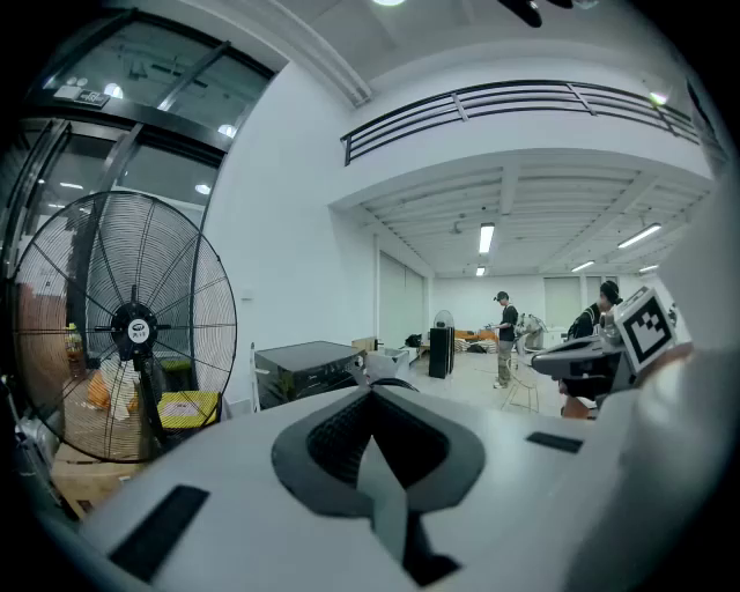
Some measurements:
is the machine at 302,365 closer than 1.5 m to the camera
yes
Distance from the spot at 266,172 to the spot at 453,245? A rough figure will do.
~3.9 m
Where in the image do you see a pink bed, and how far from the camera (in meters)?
I can't tell, because I don't see any pink bed.
